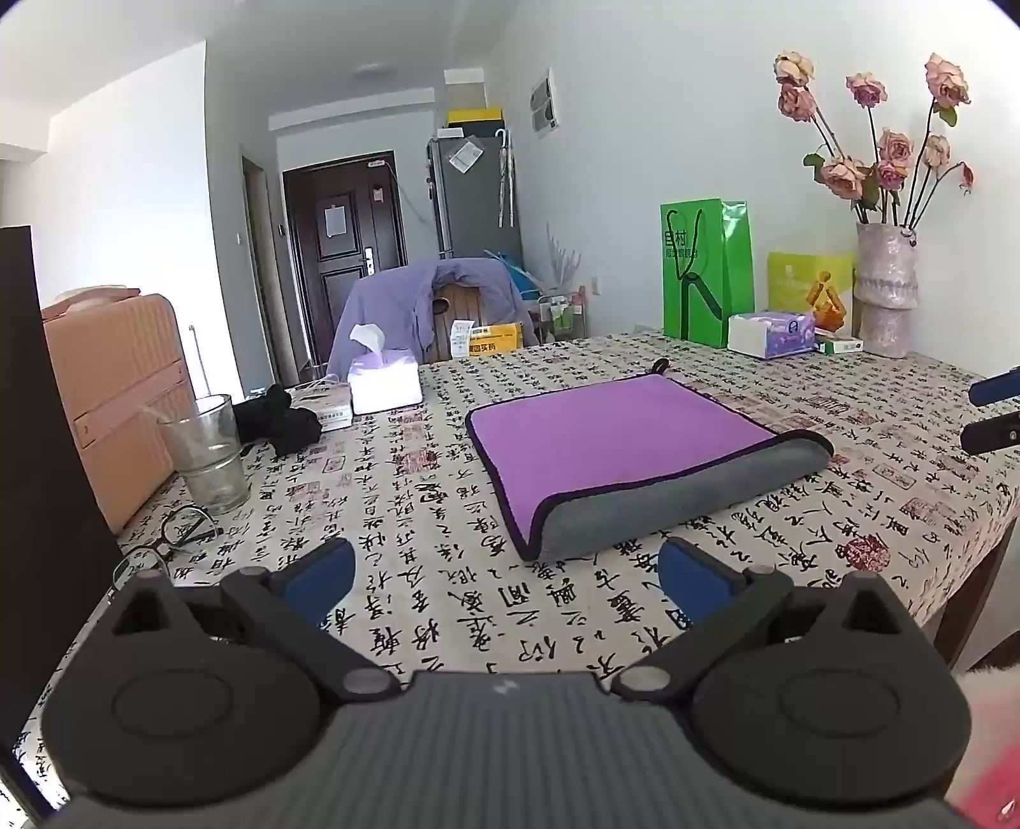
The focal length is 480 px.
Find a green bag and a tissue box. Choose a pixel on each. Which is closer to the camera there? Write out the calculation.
Green bag: pixel (706, 237), depth ~ 77.0 cm
Tissue box: pixel (384, 381), depth ~ 65.8 cm
Compare the depths: 65.8 < 77.0
Closer: tissue box
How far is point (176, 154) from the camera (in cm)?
204.3
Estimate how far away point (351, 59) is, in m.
2.850
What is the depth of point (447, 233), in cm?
320.1
